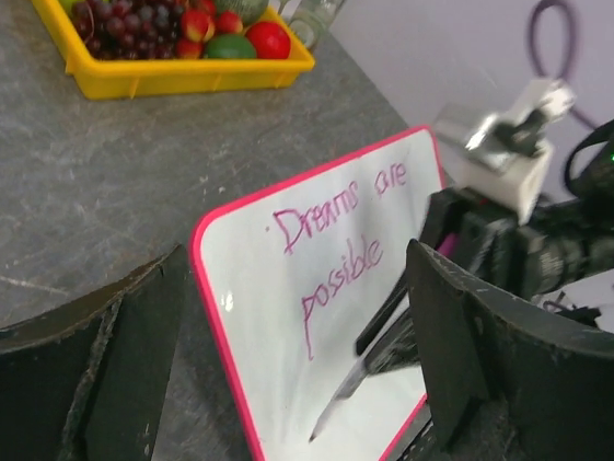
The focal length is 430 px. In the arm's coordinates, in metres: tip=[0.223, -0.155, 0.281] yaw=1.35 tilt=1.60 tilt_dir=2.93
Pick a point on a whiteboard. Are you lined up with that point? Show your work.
Whiteboard: pixel (299, 261)
Going straight down, the gripper lands at: (132, 434)
Offset right in the image ≈ 0.070 m
Offset up in the image ≈ 0.096 m
Image right, in the arm's axes = (cos(yaw), sin(yaw)) = (cos(1.35), sin(1.35)) = (0.219, 0.976)
Image up, in the arm's axes = (-sin(yaw), cos(yaw)) = (-0.976, 0.219)
Move = offset right × image right + offset up × image up = 0.070 × (0.219, 0.976) + 0.096 × (-0.976, 0.219) = (-0.078, 0.089) m
Target = tip + move = (0.223, -0.155) + (-0.078, 0.089) = (0.145, -0.066) m
Length of the move = √((-0.078)² + 0.089²) = 0.118 m
Lined up (within 0.02 m)? 0.118 ≥ 0.02, so no
